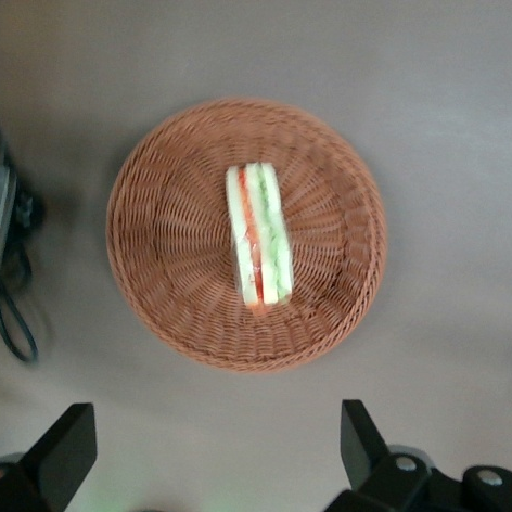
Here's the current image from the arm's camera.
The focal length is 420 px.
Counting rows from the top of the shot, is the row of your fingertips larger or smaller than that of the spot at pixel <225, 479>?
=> smaller
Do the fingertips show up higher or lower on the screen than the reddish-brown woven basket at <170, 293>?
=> lower
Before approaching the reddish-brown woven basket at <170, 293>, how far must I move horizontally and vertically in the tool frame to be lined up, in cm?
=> left 11.0, then down 3.6
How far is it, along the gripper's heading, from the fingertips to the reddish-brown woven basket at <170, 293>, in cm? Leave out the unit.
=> 33.4
